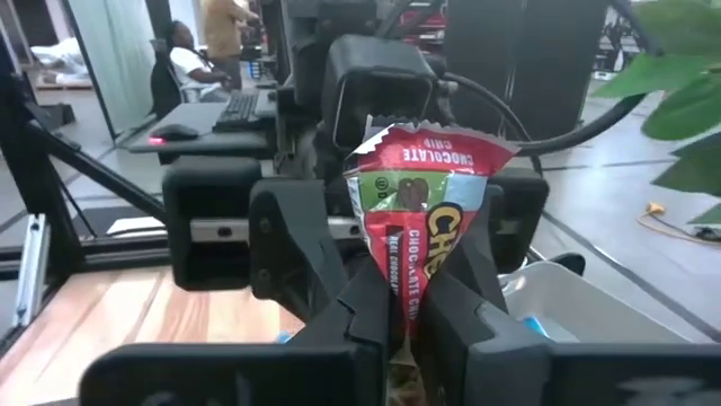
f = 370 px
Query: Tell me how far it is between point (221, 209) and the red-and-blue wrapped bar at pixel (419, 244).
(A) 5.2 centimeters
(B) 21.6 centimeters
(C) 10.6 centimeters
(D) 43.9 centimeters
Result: C
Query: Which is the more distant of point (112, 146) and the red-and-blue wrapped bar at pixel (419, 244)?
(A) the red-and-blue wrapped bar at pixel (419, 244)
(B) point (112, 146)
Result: B
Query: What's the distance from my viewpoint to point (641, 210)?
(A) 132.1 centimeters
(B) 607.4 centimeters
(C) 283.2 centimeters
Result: C
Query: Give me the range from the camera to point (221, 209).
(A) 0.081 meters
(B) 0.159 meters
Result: B
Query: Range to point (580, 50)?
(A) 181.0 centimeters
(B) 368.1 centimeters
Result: B
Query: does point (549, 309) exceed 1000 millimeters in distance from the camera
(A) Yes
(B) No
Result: B
